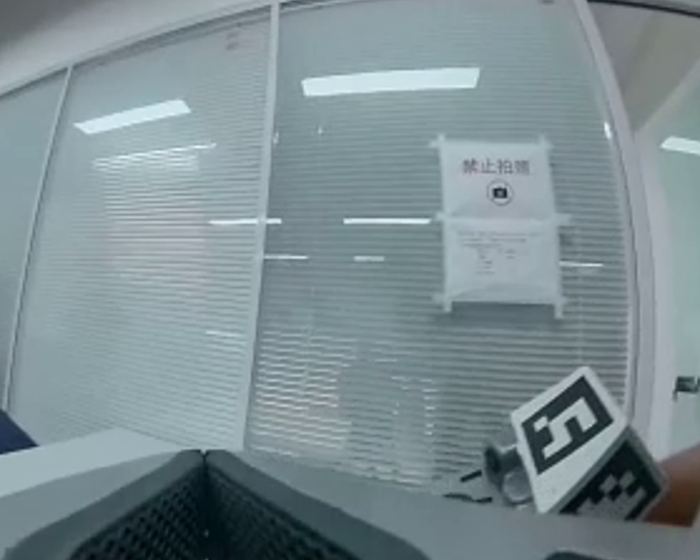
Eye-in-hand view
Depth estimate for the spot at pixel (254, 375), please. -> 3.5 feet
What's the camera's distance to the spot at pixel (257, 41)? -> 4.1 feet
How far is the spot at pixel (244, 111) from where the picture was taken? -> 3.9 feet
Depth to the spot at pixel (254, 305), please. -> 3.6 feet
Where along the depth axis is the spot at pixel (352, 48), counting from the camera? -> 3.9 feet
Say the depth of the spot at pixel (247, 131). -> 3.9 feet
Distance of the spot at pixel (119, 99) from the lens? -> 4.2 feet
